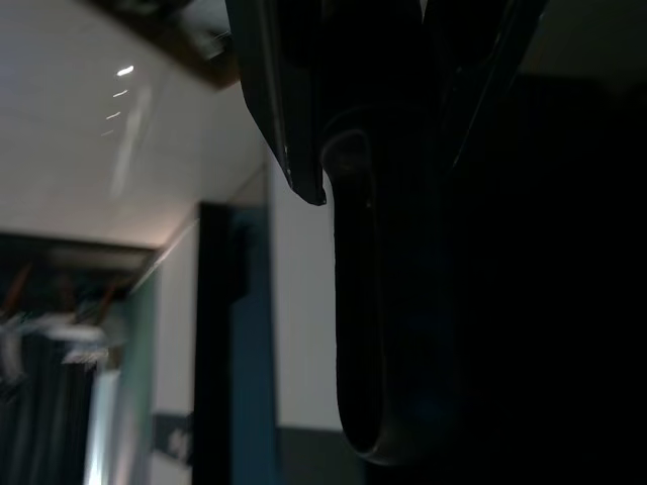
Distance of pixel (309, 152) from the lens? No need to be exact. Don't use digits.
Seventy-five millimetres.
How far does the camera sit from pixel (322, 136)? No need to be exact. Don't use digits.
Seventy-one millimetres.
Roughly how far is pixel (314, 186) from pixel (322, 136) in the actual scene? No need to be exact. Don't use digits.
Sixteen millimetres.
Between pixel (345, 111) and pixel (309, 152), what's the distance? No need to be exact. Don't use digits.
Ten millimetres.
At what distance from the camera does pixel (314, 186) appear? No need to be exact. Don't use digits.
Eighty-five millimetres.
